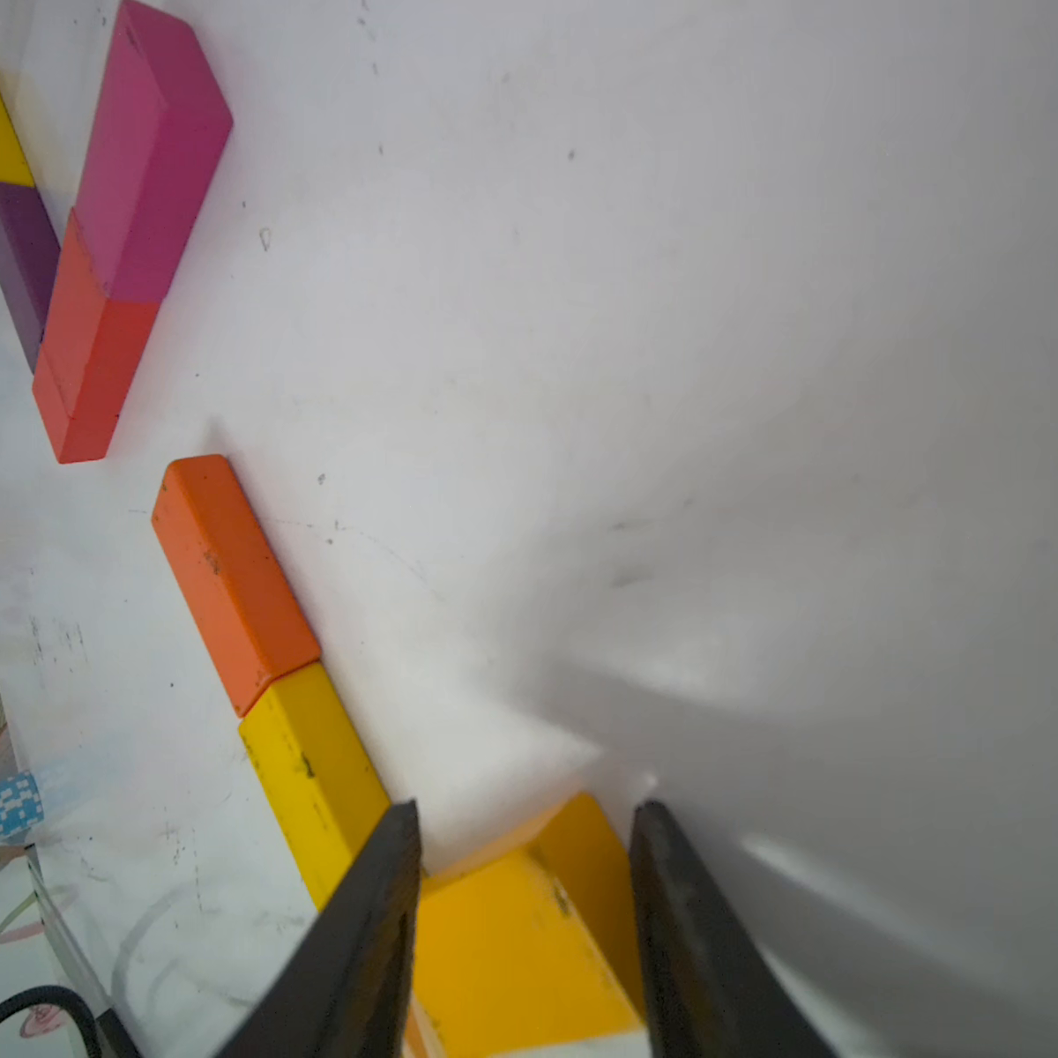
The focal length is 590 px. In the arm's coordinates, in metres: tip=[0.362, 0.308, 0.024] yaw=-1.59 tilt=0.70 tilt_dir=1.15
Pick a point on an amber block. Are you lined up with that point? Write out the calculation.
Amber block: pixel (520, 942)
Going straight down, the gripper lands at: (525, 845)
Offset right in the image ≈ 0.001 m
Offset up in the image ≈ -0.016 m
Image right, in the arm's axes = (cos(yaw), sin(yaw)) = (cos(-1.59), sin(-1.59)) = (-0.019, -1.000)
Image up, in the arm's axes = (-sin(yaw), cos(yaw)) = (1.000, -0.019)
Move = offset right · image right + offset up · image up = 0.001 · (-0.019, -1.000) + (-0.016) · (1.000, -0.019) = (-0.016, -0.001) m
Target = tip + move = (0.362, 0.308) + (-0.016, -0.001) = (0.346, 0.307) m
Length of the move = √((-0.016)² + (-0.001)²) = 0.016 m
Lined up (within 0.02 m)? 0.016 < 0.02, so yes
